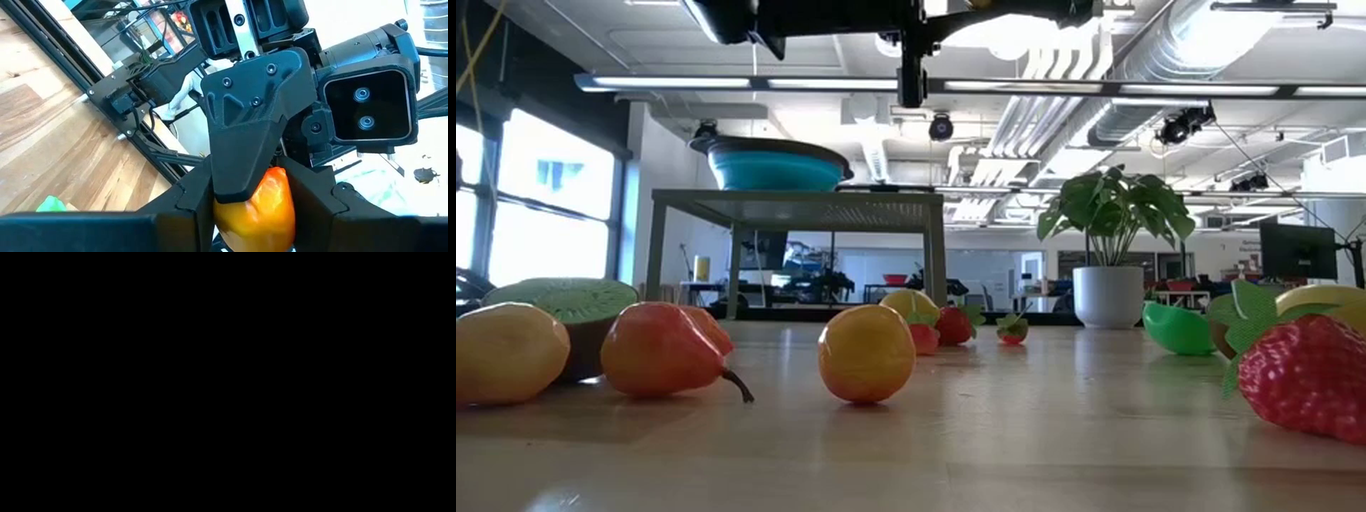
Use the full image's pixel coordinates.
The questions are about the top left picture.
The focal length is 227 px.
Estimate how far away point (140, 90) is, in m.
0.459
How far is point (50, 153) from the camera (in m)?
0.329
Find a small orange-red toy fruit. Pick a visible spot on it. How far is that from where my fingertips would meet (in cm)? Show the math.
Where the fingertips would meet: at (246, 167), depth ≈ 11.0 cm
Small orange-red toy fruit: at (264, 204), depth ≈ 7.3 cm
Forward = object depth − fingertip depth = 7.3 − 11.0 = -3.7 cm
Right of the fingertips ≈ 0.3 cm
Down from the fingertips ≈ 0.6 cm
Total distance = √(forward² + right² + down²) = √((-3.7)² + 0.3² + 0.6²) = 3.8 cm
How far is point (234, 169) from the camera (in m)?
0.079
